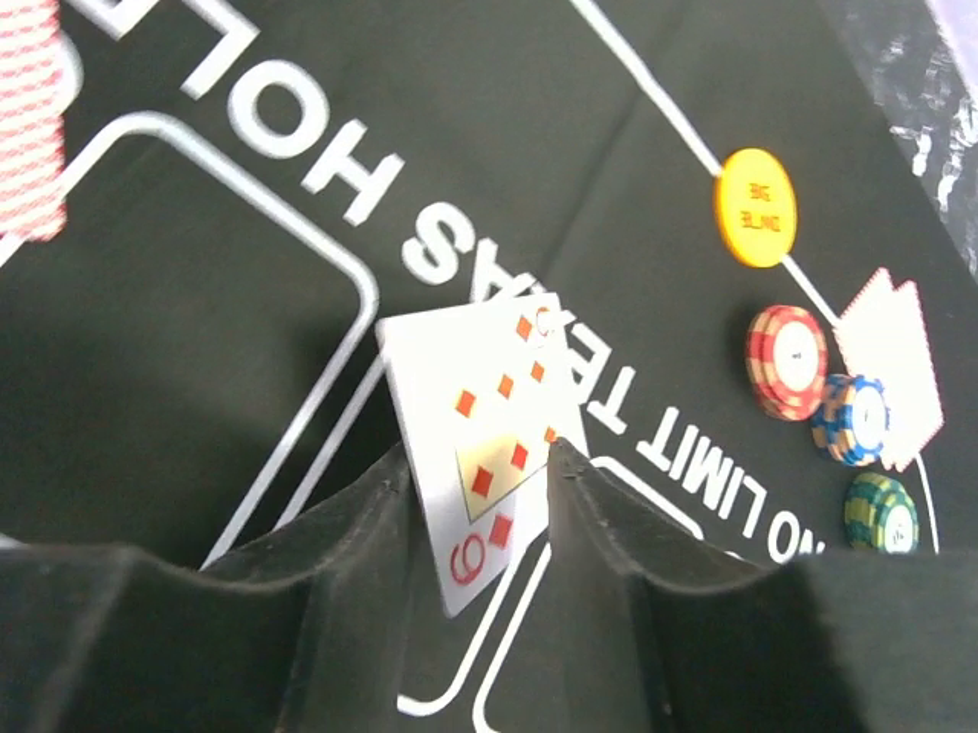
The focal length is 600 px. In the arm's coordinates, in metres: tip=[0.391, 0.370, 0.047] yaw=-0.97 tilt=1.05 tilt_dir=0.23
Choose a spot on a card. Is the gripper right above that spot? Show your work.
Card: pixel (480, 381)
Where the gripper would land: (483, 452)
Error right in the image ~ -0.004 m
Error up in the image ~ 0.017 m
Image right, in the arm's axes = (cos(yaw), sin(yaw)) = (cos(-0.97), sin(-0.97)) = (0.565, -0.825)
Image up, in the arm's axes = (-sin(yaw), cos(yaw)) = (0.825, 0.565)
Move = error right * image right + error up * image up = -0.004 * (0.565, -0.825) + 0.017 * (0.825, 0.565) = (0.012, 0.013) m
Goal = tip + move = (0.391, 0.370) + (0.012, 0.013) = (0.403, 0.383) m
Distance to move = sqrt(0.012**2 + 0.013**2) = 0.018 m
Lined up (within 0.02 m)? 0.018 < 0.02, so yes
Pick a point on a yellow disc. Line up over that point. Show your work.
Yellow disc: pixel (755, 194)
Where the gripper would land: (483, 452)
Error right in the image ~ 0.141 m
Error up in the image ~ 0.102 m
Image right, in the arm's axes = (cos(yaw), sin(yaw)) = (cos(-0.97), sin(-0.97)) = (0.565, -0.825)
Image up, in the arm's axes = (-sin(yaw), cos(yaw)) = (0.825, 0.565)
Move = error right * image right + error up * image up = 0.141 * (0.565, -0.825) + 0.102 * (0.825, 0.565) = (0.164, -0.059) m
Goal = tip + move = (0.391, 0.370) + (0.164, -0.059) = (0.555, 0.311) m
Distance to move = sqrt(0.164**2 + (-0.059)**2) = 0.174 m
Lined up before moving (within 0.02 m)? 0.174 >= 0.02, so no
